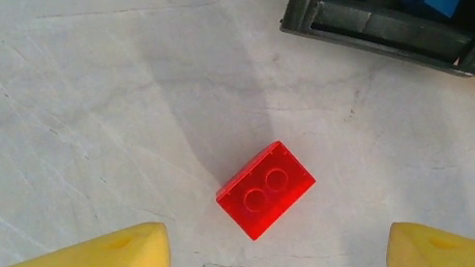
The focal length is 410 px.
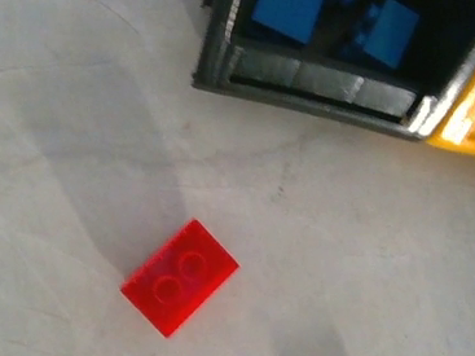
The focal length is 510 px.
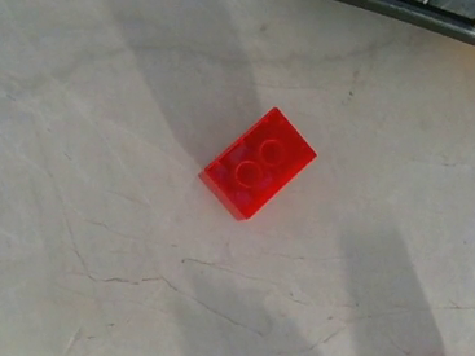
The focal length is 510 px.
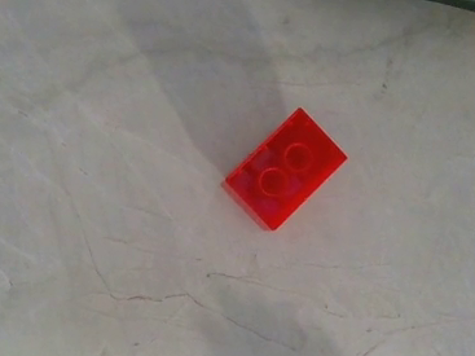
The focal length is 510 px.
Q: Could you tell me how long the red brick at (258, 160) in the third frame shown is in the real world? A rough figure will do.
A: around 50 millimetres
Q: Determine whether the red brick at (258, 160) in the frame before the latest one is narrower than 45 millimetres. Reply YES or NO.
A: YES
